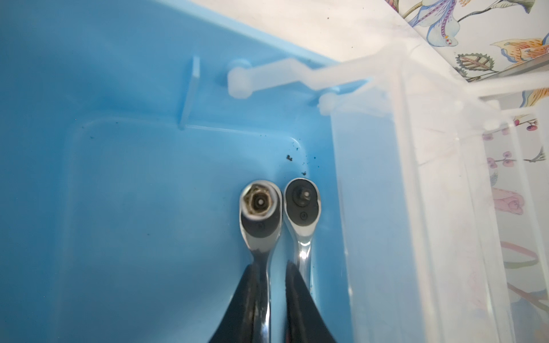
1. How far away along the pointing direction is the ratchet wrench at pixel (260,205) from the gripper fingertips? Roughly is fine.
Approx. 0.03 m
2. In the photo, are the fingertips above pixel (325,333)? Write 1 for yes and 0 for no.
1
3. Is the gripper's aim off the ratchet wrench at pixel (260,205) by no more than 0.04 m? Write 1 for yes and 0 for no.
1
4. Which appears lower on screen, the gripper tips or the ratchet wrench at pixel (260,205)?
The gripper tips
